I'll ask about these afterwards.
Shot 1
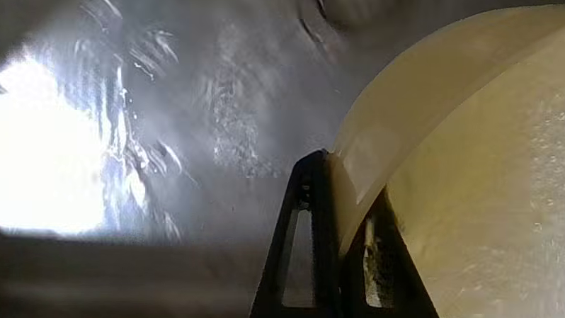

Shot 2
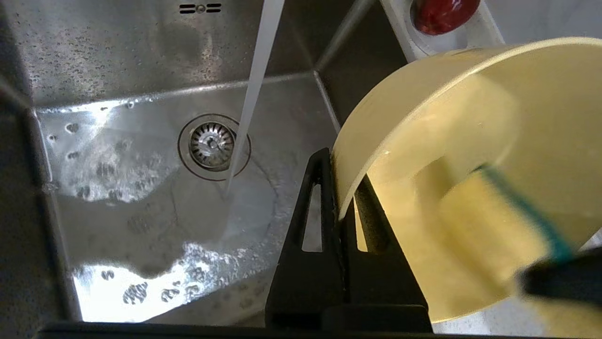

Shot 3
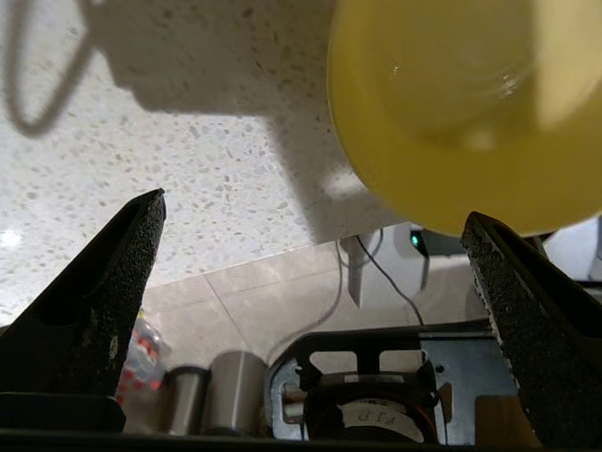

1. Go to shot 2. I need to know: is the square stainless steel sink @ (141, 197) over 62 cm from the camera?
No
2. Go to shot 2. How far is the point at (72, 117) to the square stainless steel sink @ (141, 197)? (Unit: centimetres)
15.3 cm
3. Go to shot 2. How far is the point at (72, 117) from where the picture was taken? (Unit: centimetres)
44.5 cm
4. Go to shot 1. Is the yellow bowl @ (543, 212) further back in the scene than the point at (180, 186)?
No
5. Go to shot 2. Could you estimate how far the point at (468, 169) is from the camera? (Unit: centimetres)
16.8 cm
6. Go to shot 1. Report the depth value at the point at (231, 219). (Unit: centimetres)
36.0 cm
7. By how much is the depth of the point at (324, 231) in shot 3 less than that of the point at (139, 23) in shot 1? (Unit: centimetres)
8.9 cm
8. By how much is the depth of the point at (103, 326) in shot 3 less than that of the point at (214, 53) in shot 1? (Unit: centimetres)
24.0 cm
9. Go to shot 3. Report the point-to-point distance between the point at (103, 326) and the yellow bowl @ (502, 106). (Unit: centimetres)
17.1 cm
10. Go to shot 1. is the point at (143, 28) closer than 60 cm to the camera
Yes
